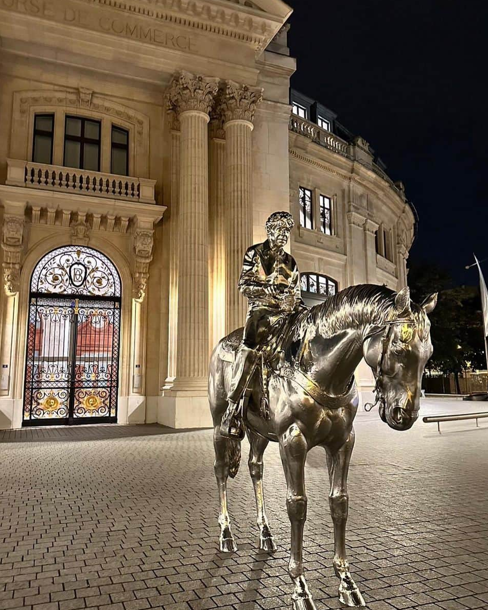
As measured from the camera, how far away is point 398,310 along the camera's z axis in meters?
3.46

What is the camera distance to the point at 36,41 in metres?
16.5

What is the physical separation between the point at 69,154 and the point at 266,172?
753 centimetres

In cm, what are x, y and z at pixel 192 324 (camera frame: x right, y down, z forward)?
(-169, 62, 1694)

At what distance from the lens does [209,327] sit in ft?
60.2

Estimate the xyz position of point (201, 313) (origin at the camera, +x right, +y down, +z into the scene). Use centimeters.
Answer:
(-142, 27, 1711)

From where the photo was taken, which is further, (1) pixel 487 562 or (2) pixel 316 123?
(2) pixel 316 123

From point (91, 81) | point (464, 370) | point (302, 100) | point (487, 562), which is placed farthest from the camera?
point (464, 370)

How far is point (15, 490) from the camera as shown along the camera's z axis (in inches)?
301

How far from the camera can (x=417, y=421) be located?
19.3m

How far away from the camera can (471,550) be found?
511 cm

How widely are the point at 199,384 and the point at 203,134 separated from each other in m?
8.74

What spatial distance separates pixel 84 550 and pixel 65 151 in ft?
53.3

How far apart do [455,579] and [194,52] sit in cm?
1836

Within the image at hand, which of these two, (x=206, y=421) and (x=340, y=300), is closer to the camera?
(x=340, y=300)

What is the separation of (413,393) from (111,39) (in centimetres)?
1763

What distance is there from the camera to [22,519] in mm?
6173

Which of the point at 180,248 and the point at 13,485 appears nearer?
the point at 13,485

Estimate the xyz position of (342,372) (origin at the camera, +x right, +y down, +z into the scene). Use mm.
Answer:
(741, 507, 3939)

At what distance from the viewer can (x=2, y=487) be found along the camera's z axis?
25.9 ft

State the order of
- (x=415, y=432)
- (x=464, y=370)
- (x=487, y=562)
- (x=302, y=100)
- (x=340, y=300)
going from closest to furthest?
(x=340, y=300) → (x=487, y=562) → (x=415, y=432) → (x=302, y=100) → (x=464, y=370)

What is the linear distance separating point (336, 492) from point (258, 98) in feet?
58.0

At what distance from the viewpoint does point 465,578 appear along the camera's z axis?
14.4 ft
